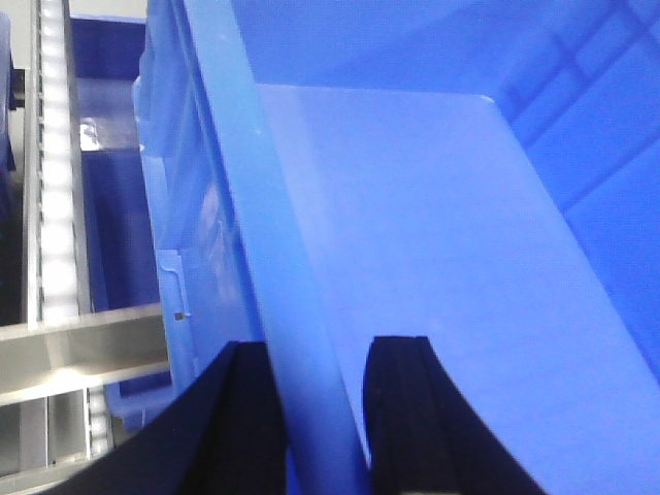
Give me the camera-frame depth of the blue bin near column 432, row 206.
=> ~355mm
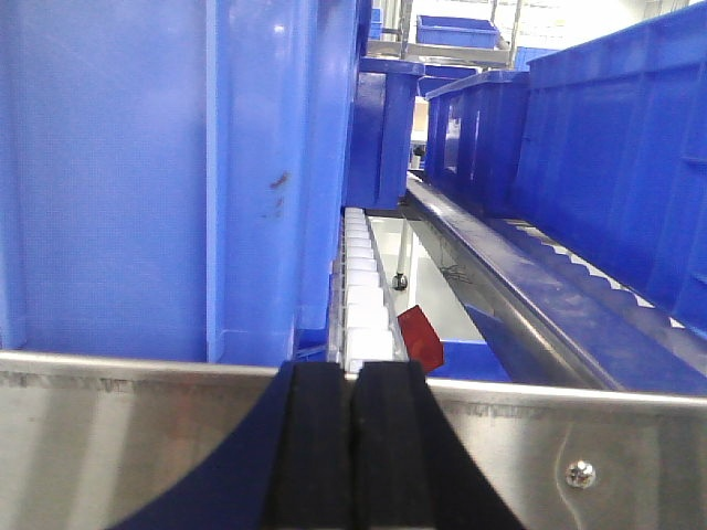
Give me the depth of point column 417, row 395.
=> ~95mm
